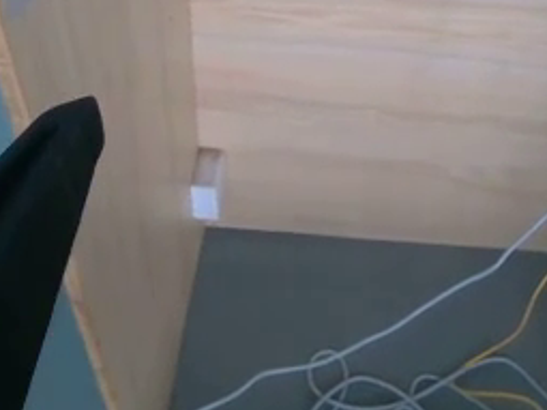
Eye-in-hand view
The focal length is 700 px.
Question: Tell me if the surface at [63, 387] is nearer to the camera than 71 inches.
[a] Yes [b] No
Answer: a

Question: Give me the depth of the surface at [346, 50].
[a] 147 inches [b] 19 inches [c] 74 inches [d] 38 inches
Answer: d

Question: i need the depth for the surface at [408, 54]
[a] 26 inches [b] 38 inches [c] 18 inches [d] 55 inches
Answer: b

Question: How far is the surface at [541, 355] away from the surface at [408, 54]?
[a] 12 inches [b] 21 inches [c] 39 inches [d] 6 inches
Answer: b

